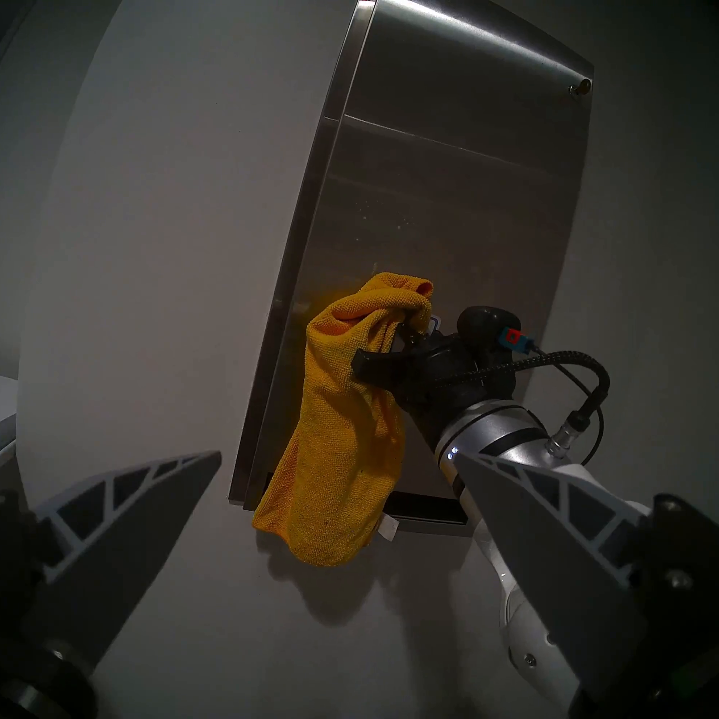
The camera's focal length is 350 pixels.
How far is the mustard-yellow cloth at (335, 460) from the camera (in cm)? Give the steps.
Real size ≈ 29.9 cm
Endpoints: (307, 562), (389, 272)
Apparent size = √((389 − 307)² + (562 − 272)²) = 301 px
Distance = focal length × real size ÷ apparent size = 350 × 29.9 ÷ 301 = 34.8 cm
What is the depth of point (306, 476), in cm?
32.9
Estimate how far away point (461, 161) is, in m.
0.36
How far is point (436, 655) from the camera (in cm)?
53.6
